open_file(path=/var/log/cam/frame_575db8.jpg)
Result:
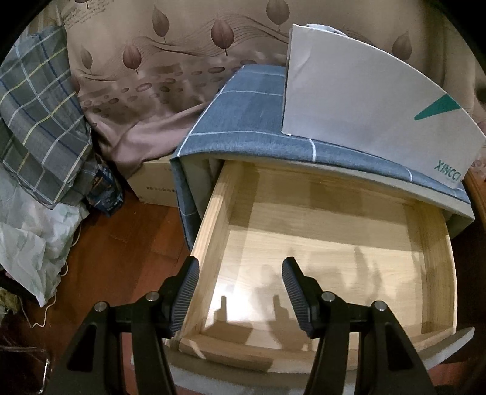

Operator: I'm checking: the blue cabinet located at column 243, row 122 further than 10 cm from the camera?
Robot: Yep.
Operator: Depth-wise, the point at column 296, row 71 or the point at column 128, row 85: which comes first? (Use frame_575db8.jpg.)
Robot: The point at column 296, row 71.
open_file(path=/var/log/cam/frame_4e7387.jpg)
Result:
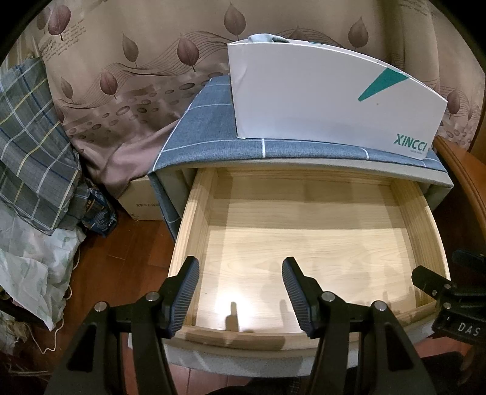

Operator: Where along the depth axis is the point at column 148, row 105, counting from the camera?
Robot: 45.0 cm.
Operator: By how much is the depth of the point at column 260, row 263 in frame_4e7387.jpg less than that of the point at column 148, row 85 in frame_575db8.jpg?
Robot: 15.6 cm.
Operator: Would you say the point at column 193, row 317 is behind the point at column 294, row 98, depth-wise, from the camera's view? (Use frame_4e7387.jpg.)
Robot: Yep.
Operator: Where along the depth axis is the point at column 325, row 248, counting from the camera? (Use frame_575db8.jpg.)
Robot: 25.1 cm.
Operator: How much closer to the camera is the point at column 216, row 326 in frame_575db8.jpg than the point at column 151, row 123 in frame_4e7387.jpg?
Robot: 32.7 cm.
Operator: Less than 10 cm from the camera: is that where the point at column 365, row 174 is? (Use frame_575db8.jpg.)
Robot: Nope.
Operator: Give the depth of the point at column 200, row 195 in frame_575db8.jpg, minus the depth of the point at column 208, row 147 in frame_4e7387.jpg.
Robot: 4.5 cm.
